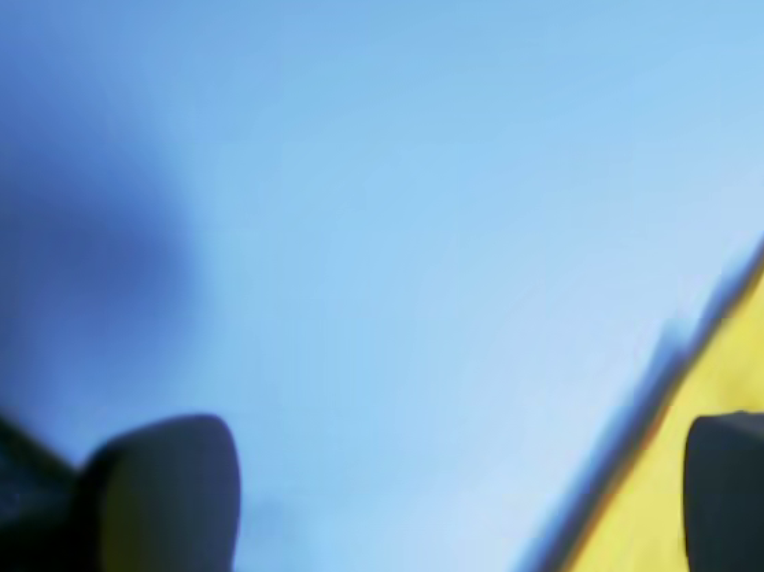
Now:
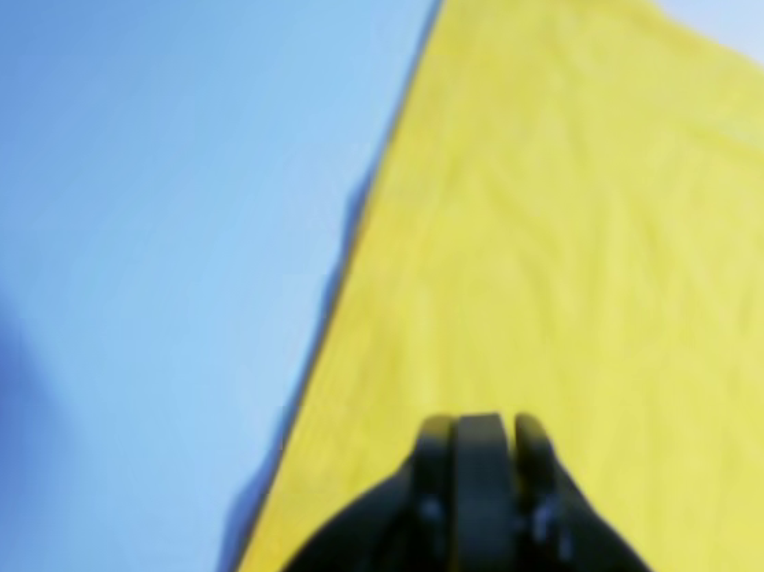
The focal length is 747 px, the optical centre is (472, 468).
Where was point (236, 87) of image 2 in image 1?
out of view
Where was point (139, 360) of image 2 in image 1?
[662, 150]
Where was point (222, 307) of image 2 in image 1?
[727, 136]
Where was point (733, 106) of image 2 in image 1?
out of view
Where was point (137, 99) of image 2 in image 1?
out of view
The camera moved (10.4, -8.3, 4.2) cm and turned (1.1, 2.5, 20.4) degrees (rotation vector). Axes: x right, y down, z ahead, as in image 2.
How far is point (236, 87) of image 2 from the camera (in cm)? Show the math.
Same point in image 1: out of view, so can't triangulate
Estimated depth: about 23.7 cm
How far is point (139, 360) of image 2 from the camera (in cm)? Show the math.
Same point in image 1: (662, 150)
Lens distortion: small
With the camera's turn undone = (662, 150) rotated by (-1.1, -2.5, -20.4) degrees = (509, 129)
Shift in x = 509 - 139 = 370 px
Pixels from centre = 509 - 472 = 37 px
Depth = (focal length * move right - pixels from centre * move ahead) / shift = (747 * 10.4 - 37 * 4.2) / 370 = (7768.8 - 155.4) / 370 = 7613.4 / 370 = 20.6 cm
